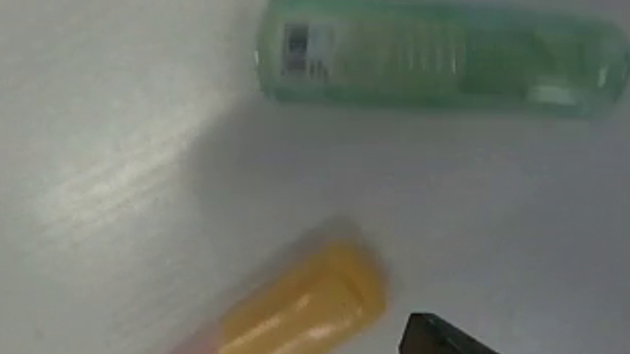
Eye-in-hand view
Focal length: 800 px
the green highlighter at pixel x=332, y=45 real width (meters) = 0.024
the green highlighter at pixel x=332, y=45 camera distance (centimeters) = 18.9
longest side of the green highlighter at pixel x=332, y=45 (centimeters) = 8.6
